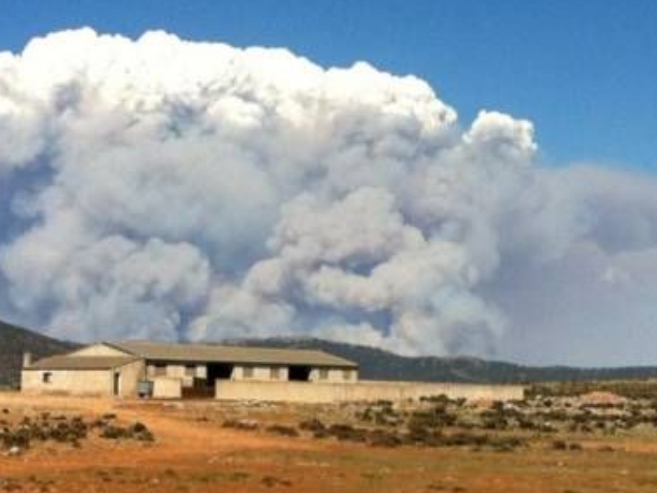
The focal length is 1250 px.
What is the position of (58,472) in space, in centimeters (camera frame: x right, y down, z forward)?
(-981, 823, 4542)

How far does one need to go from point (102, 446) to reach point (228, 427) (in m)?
13.5

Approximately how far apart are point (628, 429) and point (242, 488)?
3673 centimetres

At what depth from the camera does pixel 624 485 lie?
45.8 m

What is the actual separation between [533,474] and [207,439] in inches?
748

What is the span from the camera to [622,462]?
54.7 meters

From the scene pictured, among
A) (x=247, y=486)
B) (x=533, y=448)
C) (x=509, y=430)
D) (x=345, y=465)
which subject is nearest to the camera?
(x=247, y=486)

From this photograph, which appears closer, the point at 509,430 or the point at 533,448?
the point at 533,448

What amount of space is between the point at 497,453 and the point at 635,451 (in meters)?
7.40

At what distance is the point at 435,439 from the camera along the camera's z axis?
64.5m

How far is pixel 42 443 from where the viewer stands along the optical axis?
55514 mm

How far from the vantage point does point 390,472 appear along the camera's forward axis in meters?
48.7

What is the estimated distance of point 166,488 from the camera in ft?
137

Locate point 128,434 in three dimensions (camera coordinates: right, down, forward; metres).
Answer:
(-9.63, 9.05, 60.15)

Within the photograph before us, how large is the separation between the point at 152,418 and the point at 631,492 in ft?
115

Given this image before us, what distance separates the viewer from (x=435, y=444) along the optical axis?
62.3m

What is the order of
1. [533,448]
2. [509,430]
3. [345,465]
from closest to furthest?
1. [345,465]
2. [533,448]
3. [509,430]

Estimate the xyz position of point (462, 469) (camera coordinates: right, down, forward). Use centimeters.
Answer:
(540, 900, 5033)

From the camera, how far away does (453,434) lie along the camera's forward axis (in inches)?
2681

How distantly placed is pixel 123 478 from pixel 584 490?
16.2 m

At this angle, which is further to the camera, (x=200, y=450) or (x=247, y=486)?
(x=200, y=450)

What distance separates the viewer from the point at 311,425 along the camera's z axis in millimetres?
70545
